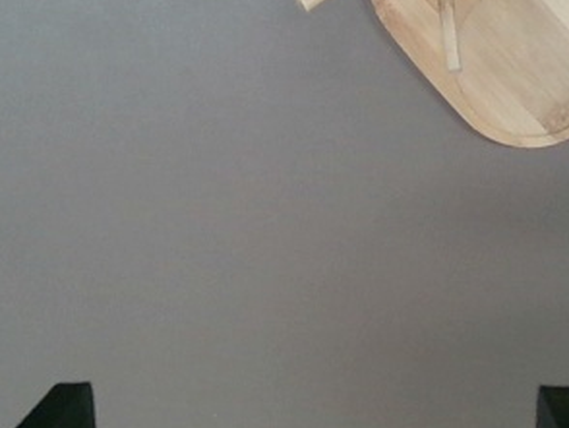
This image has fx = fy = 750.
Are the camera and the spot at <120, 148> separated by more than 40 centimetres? Yep.
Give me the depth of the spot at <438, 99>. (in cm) 56.5 centimetres.
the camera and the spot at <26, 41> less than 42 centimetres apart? Nope.
